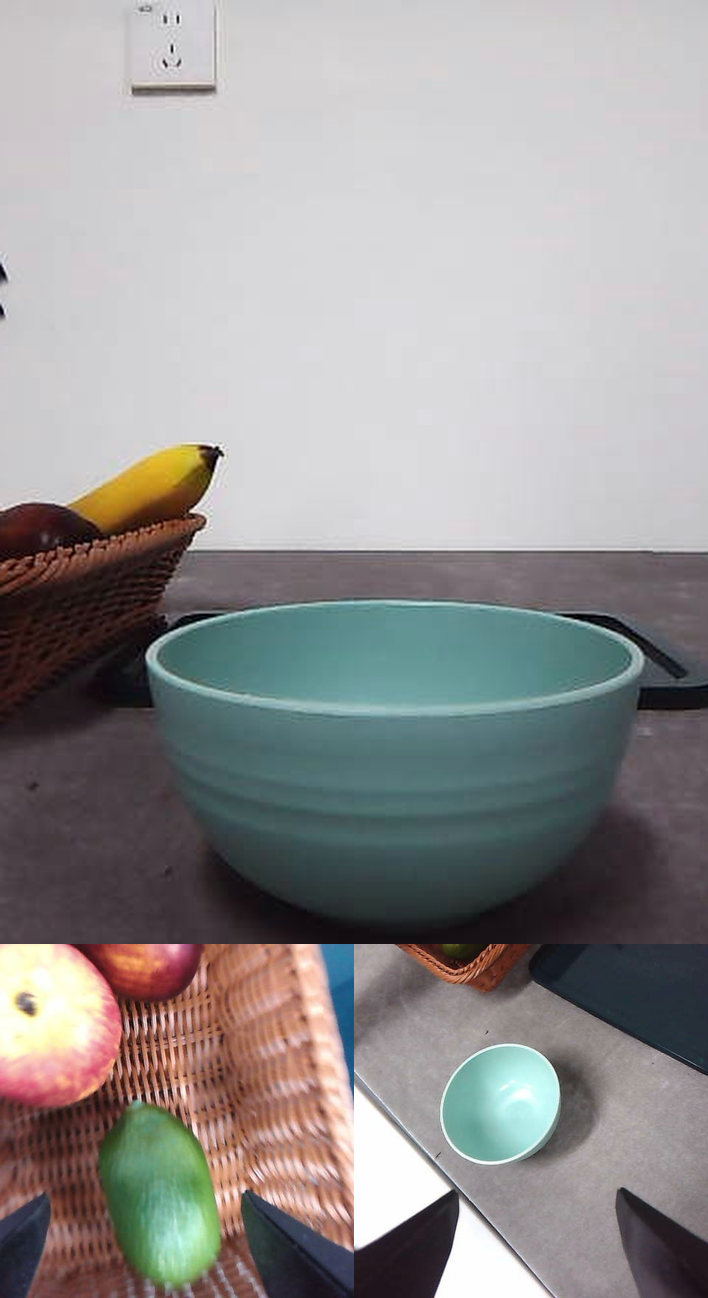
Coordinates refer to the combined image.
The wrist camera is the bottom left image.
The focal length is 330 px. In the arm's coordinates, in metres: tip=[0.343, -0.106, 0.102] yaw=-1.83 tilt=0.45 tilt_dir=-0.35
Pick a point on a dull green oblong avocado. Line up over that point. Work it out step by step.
Dull green oblong avocado: pixel (161, 1195)
Where the gripper would land: (148, 1196)
Error right in the picture ≈ 0.005 m
Error up in the picture ≈ 0.000 m
Picture right, in the arm's axes = (cos(yaw), sin(yaw)) = (cos(-1.83), sin(-1.83)) = (-0.256, -0.967)
Picture up, in the arm's axes = (-sin(yaw), cos(yaw)) = (0.967, -0.256)
Move = error right × picture right + error up × picture up = 0.005 × (-0.256, -0.967) + 0.000 × (0.967, -0.256) = (-0.001, -0.005) m
Goal = tip + move = (0.343, -0.106) + (-0.001, -0.005) = (0.342, -0.111) m
Length of the move = √((-0.001)² + (-0.005)²) = 0.005 m
Lined up already (within 0.02 m)? 0.005 < 0.02, so yes
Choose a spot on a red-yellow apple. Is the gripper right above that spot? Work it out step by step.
Red-yellow apple: pixel (31, 1021)
Where the gripper would land: (148, 1196)
Error right in the picture ≈ -0.044 m
Error up in the picture ≈ 0.067 m
Picture right, in the arm's axes = (cos(yaw), sin(yaw)) = (cos(-1.83), sin(-1.83)) = (-0.256, -0.967)
Picture up, in the arm's axes = (-sin(yaw), cos(yaw)) = (0.967, -0.256)
Move = error right × picture right + error up × picture up = -0.044 × (-0.256, -0.967) + 0.067 × (0.967, -0.256) = (0.076, 0.025) m
Goal = tip + move = (0.343, -0.106) + (0.076, 0.025) = (0.419, -0.081) m
Length of the move = √(0.076² + 0.025²) = 0.080 m
Lined up (within 0.02 m)? 0.080 ≥ 0.02, so no
